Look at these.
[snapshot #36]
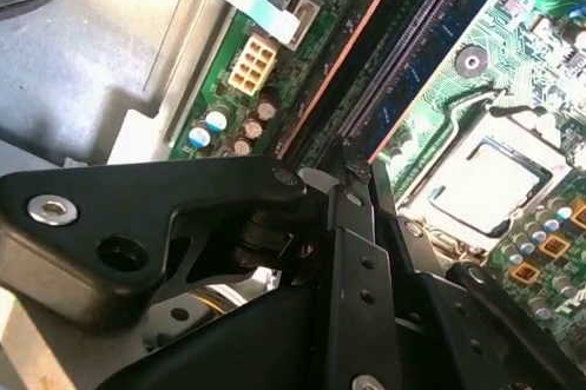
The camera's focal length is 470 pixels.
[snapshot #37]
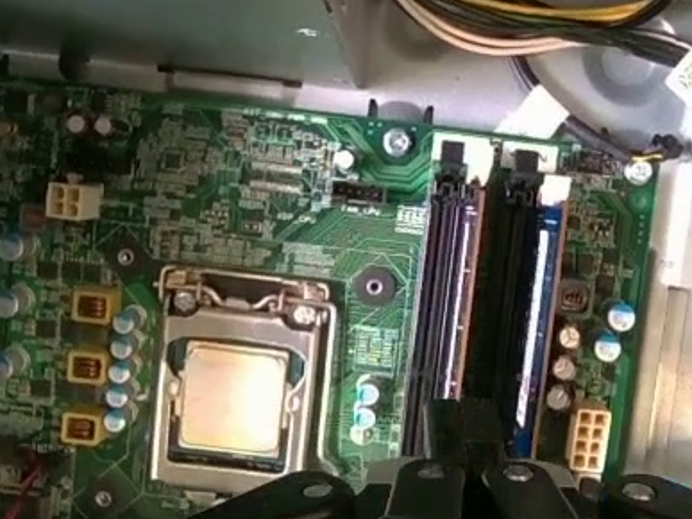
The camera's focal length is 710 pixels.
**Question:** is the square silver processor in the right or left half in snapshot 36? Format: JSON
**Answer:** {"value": "right"}

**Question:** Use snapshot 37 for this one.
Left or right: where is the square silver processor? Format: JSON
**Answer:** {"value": "left"}

